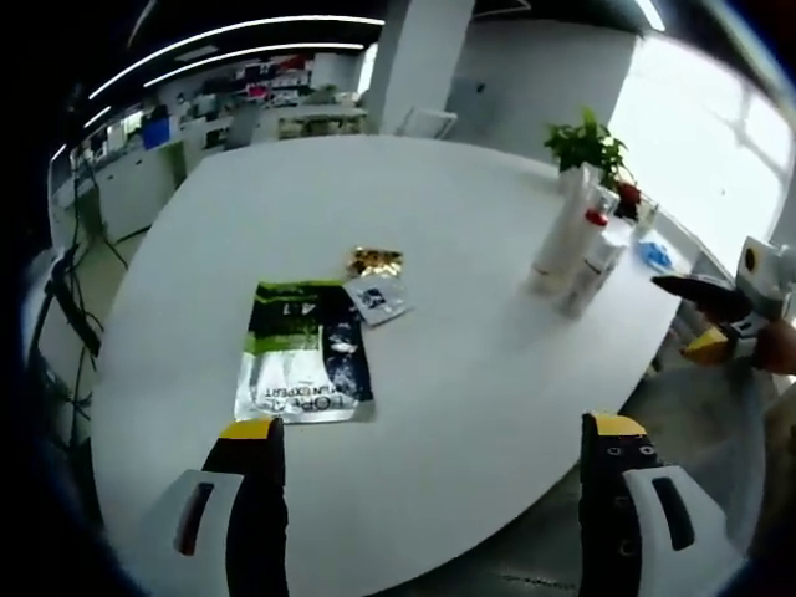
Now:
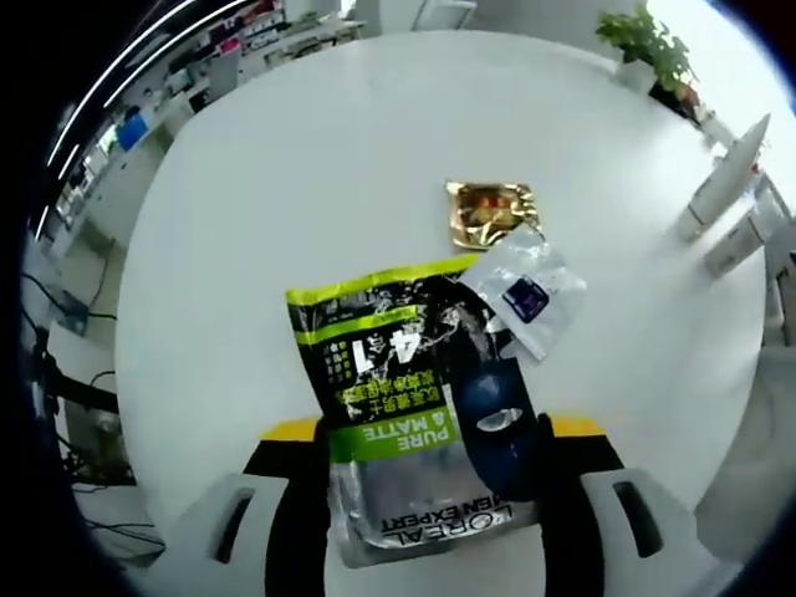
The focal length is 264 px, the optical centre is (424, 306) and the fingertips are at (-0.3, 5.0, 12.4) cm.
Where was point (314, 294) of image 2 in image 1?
[272, 284]
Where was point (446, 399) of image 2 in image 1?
[319, 331]
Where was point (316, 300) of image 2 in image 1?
[273, 286]
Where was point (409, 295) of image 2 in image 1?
[317, 290]
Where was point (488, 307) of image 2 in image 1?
[351, 300]
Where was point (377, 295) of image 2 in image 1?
[302, 289]
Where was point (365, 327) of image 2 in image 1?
[292, 299]
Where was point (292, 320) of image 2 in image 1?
[257, 292]
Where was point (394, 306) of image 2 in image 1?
[308, 293]
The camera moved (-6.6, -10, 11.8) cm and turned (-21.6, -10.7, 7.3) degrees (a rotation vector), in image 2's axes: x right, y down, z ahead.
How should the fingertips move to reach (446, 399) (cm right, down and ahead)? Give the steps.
Match in image 1: (319, 331)
Lens distortion: small
With the camera's turn undone = (319, 331) rotated by (21.6, 10.7, -7.3) degrees = (369, 241)
Disparity in y = 241 - 399 = -158 px
Pixels from centre = 241 - 306 = -65 px
Depth = (focal length * move down - pixels from centre * move ahead) / disparity = (264 * (-10) - (-65) * 11.8) / (-158) = (-2640 - (-767)) / (-158) = -1873 / (-158) = 11.9 cm
Right of the camera: about 1.1 cm
Down from the camera: about 4.4 cm
Offset = (right, down, depth) - fingertips = (1.1, 4.4, 11.9) - (-0.3, 5.0, 12.4) = (1.4, -0.6, -0.5) cm
Would the fingertips close on that exact spot? yes
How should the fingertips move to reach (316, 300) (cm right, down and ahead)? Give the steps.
Match in image 1: (273, 286)
Lens distortion: large, but it has little effect on this depth
With the camera's turn undone = (273, 286) rotated by (21.6, 10.7, -7.3) degrees = (315, 202)
Disparity in y = 202 - 300 = -98 px
Pixels from centre = 202 - 306 = -104 px
Depth = (focal length * move down - pixels from centre * move ahead) / disparity = (264 * (-10) - (-104) * 11.8) / (-98) = (-2640 - (-1227.2)) / (-98) = -1412.8 / (-98) = 14.4 cm
Right of the camera: about -6.2 cm
Down from the camera: about -0.3 cm
Offset = (right, down, depth) - fingertips = (-6.2, -0.3, 14.4) - (-0.3, 5.0, 12.4) = (-5.9, -5.3, 2.0) cm
Would the fingertips close on that exact spot? no
